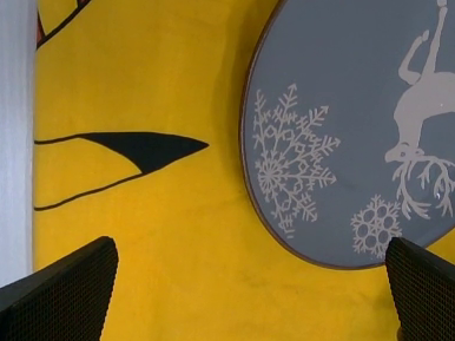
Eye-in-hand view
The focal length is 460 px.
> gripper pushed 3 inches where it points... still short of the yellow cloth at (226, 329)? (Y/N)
N
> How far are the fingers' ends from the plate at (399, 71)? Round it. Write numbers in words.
six inches
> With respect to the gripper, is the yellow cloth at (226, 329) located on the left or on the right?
left
